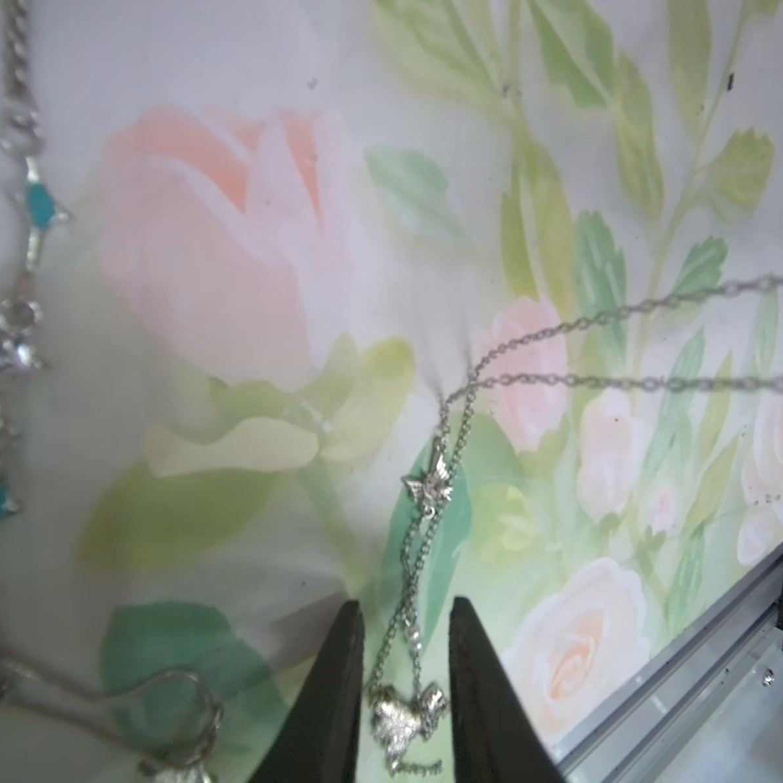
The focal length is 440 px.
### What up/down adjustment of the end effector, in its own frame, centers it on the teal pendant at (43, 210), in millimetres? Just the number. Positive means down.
-80

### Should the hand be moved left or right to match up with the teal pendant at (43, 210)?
left

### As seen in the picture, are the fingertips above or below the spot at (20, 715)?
above

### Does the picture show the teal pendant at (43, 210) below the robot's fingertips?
no

